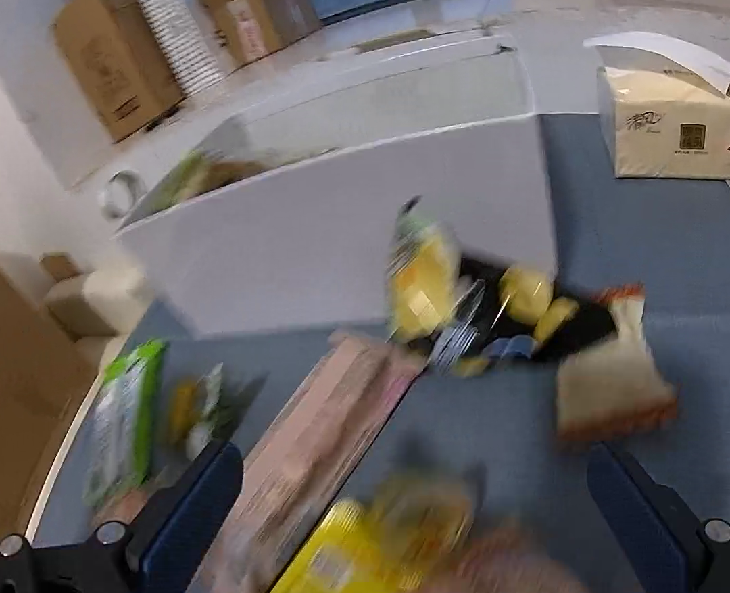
Q1. does the point at (x=522, y=370) sit further than 40 centimetres away from the lens
[A] Yes
[B] No
A1. [B]

Q2. The point at (x=203, y=75): less than 60 centimetres from camera?
[A] Yes
[B] No
A2. [B]

Q3. i need the depth for the point at (x=318, y=172)
[A] 11.3 centimetres
[B] 6.5 centimetres
[C] 19.5 centimetres
[D] 33.8 centimetres
A3. [C]

Q4. Not the pixel distance, the real one: how far is the point at (x=397, y=394) from the point at (x=404, y=485)?
[A] 1.7 centimetres
[B] 6.1 centimetres
[C] 3.2 centimetres
A4. [B]

Q5. How far away does the point at (x=470, y=260) sit from the point where this was shot?
[A] 27.0 centimetres
[B] 17.4 centimetres
[C] 11.1 centimetres
A5. [B]

Q6. does the point at (x=397, y=394) sit further than 38 centimetres away from the lens
[A] Yes
[B] No
A6. [B]

Q7. What is the direct line distance between the point at (x=519, y=173) and the point at (x=522, y=370)?
[A] 10.1 centimetres
[B] 19.3 centimetres
A7. [A]

Q8. I need the actual distance from the point at (x=318, y=172) to the point at (x=470, y=260), not the on-screen one.
[A] 8.4 centimetres
[B] 1.9 centimetres
[C] 4.0 centimetres
[D] 17.8 centimetres
A8. [A]

